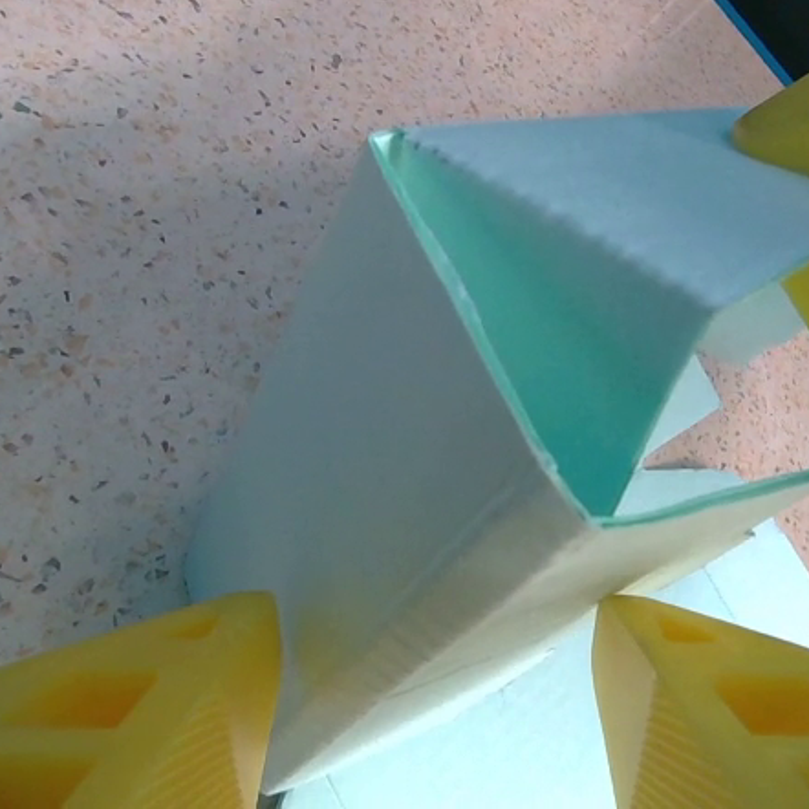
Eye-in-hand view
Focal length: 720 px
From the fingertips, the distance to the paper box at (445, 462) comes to 1.4in.
